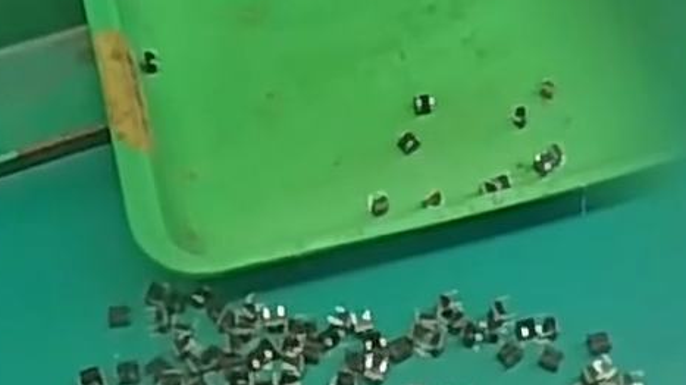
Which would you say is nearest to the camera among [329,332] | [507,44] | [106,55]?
[329,332]

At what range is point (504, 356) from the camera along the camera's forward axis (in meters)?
0.32

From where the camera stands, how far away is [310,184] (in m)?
0.36

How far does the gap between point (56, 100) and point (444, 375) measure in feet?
0.57

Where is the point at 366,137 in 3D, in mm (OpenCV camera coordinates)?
(8, -20, 370)

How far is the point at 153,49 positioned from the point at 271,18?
4.6 centimetres

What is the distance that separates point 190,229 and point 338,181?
54 millimetres

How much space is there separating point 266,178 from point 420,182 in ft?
0.18

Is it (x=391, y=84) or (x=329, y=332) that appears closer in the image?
(x=329, y=332)

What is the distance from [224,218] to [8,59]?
10.4 cm

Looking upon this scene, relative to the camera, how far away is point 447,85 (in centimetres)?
38.2

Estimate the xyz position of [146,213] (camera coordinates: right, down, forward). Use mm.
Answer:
(-62, 7, 327)

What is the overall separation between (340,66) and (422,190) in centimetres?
6.0

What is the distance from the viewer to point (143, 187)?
333 millimetres

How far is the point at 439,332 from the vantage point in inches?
12.77

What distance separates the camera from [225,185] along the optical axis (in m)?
0.36

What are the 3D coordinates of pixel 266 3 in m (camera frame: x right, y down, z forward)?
(-0.029, -0.073, 0.398)

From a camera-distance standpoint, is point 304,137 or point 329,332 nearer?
point 329,332

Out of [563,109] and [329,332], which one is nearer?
[329,332]

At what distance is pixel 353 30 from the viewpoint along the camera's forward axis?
393mm

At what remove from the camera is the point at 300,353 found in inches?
12.54

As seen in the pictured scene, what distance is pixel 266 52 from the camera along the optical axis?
15.24 inches

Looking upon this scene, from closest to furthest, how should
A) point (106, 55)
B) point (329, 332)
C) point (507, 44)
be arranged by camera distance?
point (329, 332)
point (106, 55)
point (507, 44)
